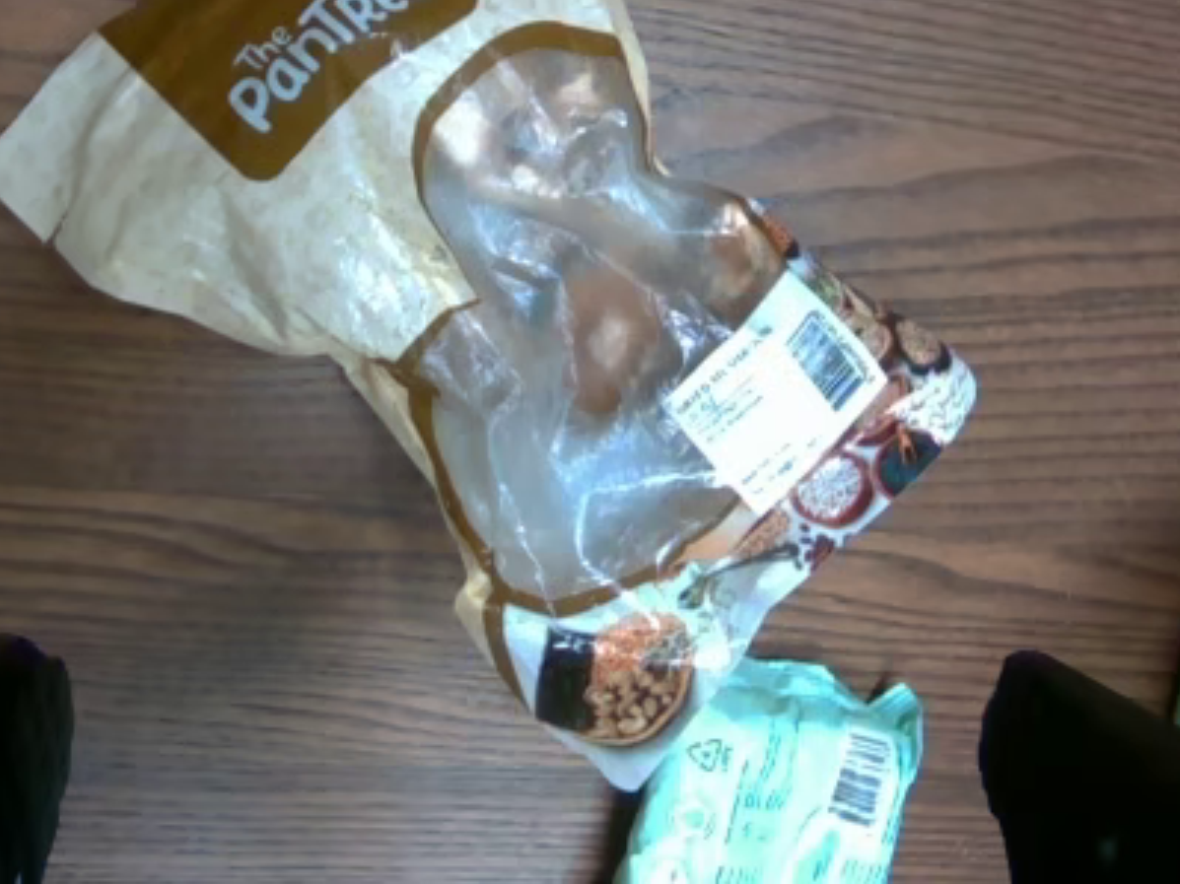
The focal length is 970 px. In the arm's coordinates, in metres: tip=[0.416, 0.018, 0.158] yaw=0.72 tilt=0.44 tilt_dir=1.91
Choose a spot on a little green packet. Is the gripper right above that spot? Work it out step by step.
Little green packet: pixel (782, 784)
Where the gripper would land: (412, 466)
Gap right in the image ≈ 0.101 m
Gap up in the image ≈ -0.090 m
Image right, in the arm's axes = (cos(yaw), sin(yaw)) = (cos(0.72), sin(0.72)) = (0.752, 0.659)
Image up, in the arm's axes = (-sin(yaw), cos(yaw)) = (-0.659, 0.752)
Move = gap right * image right + gap up * image up = 0.101 * (0.752, 0.659) + (-0.090) * (-0.659, 0.752) = (0.135, -0.001) m
Target = tip + move = (0.416, 0.018) + (0.135, -0.001) = (0.551, 0.017) m
Distance to move = sqrt(0.135^2 + (-0.001)^2) = 0.135 m
Lined up (within 0.02 m)? 0.135 >= 0.02, so no
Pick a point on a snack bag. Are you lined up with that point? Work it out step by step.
Snack bag: pixel (326, 158)
Where the gripper would land: (412, 466)
Gap right in the image ≈ -0.019 m
Gap up in the image ≈ 0.069 m
Image right, in the arm's axes = (cos(yaw), sin(yaw)) = (cos(0.72), sin(0.72)) = (0.752, 0.659)
Image up, in the arm's axes = (-sin(yaw), cos(yaw)) = (-0.659, 0.752)
Move = gap right * image right + gap up * image up = -0.019 * (0.752, 0.659) + 0.069 * (-0.659, 0.752) = (-0.060, 0.039) m
Target = tip + move = (0.416, 0.018) + (-0.060, 0.039) = (0.356, 0.057) m
Distance to move = sqrt((-0.060)^2 + 0.039^2) = 0.072 m
Lined up (within 0.02 m)? 0.072 >= 0.02, so no
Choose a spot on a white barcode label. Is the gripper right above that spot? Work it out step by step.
White barcode label: pixel (788, 382)
Where the gripper would land: (412, 466)
Gap right in the image ≈ 0.090 m
Gap up in the image ≈ 0.021 m
Image right, in the arm's axes = (cos(yaw), sin(yaw)) = (cos(0.72), sin(0.72)) = (0.752, 0.659)
Image up, in the arm's axes = (-sin(yaw), cos(yaw)) = (-0.659, 0.752)
Move = gap right * image right + gap up * image up = 0.090 * (0.752, 0.659) + 0.021 * (-0.659, 0.752) = (0.054, 0.075) m
Target = tip + move = (0.416, 0.018) + (0.054, 0.075) = (0.470, 0.093) m
Distance to move = sqrt(0.054^2 + 0.075^2) = 0.092 m
Lined up (within 0.02 m)? 0.092 >= 0.02, so no
